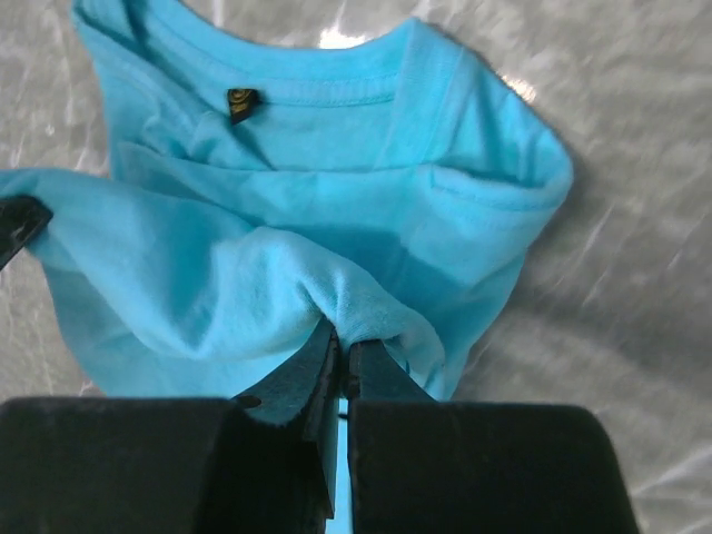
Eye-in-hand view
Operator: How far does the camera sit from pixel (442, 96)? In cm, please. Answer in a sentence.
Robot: The camera is separated from pixel (442, 96) by 14.9 centimetres.
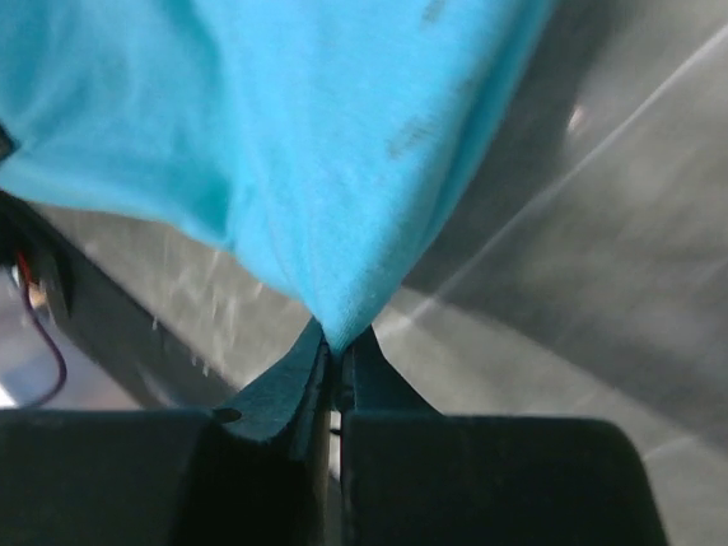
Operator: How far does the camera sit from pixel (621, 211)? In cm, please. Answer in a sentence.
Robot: The camera is separated from pixel (621, 211) by 12.3 centimetres.
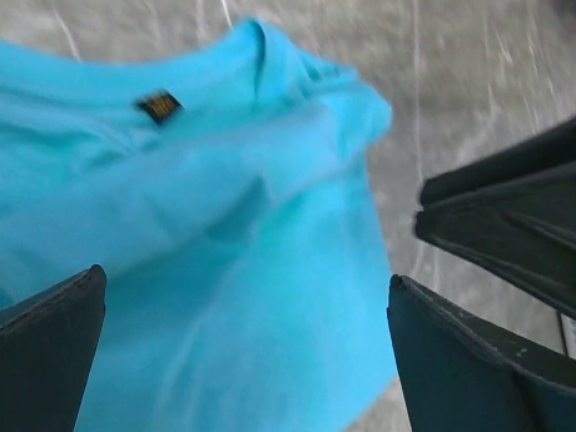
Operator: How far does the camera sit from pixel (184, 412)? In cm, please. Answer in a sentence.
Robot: The camera is separated from pixel (184, 412) by 21.8 centimetres.
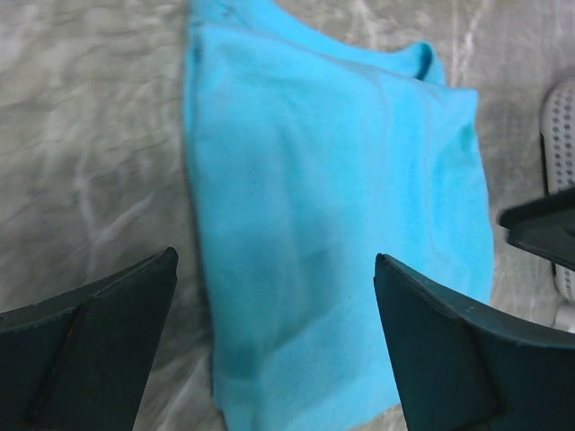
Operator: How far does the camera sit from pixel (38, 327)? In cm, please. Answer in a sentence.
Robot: The camera is separated from pixel (38, 327) by 7.0 centimetres.
